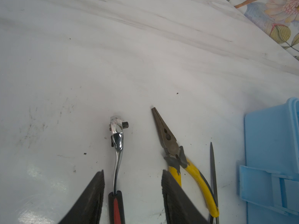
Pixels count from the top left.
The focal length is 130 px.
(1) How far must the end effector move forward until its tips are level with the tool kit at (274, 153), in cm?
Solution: Estimated 7.7 cm.
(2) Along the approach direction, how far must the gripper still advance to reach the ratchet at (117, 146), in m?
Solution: Something like 0.055 m.
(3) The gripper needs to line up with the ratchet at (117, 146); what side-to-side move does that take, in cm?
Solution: Best guess: 1.7 cm left.
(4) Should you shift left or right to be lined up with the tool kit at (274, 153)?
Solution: It's right for the tool kit at (274, 153).
